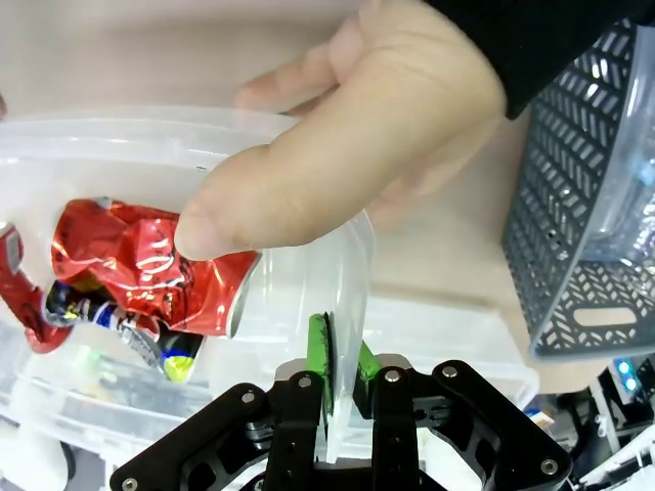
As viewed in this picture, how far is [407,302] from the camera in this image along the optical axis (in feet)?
1.249

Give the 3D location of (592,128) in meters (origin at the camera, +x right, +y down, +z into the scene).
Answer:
(0.153, -0.072, 0.168)

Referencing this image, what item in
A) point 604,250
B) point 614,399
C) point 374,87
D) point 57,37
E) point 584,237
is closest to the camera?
point 374,87

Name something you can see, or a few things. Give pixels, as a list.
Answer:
- tub wall (353,275)
- crushed can (133,271)

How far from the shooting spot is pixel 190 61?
24.3cm

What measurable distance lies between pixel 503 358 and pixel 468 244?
0.120 metres

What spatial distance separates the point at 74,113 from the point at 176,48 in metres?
0.123

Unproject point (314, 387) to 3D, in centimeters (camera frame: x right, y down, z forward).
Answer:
(-0.4, 3.9, 10.4)

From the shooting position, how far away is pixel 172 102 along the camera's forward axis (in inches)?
10.37

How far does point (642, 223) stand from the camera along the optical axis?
0.296 m

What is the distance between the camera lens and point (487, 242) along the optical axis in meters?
0.330

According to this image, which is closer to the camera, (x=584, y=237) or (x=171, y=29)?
(x=584, y=237)

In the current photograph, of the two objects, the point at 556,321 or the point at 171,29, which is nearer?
the point at 171,29

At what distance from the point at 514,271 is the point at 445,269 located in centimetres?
7.5

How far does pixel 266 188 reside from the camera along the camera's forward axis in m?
0.089

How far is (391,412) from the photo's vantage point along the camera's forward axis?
9.1 centimetres

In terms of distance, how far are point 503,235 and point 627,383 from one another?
1.930 m

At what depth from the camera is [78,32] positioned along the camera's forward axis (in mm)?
220
